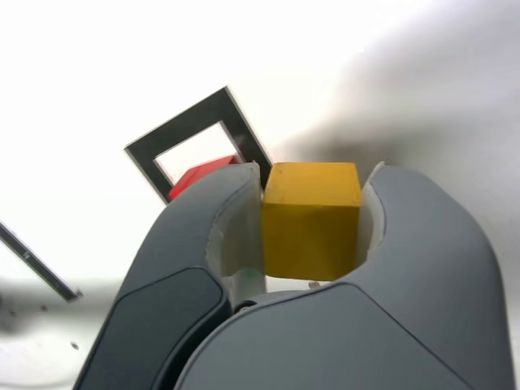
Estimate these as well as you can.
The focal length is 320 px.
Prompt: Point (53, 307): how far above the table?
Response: 0.0 inches.

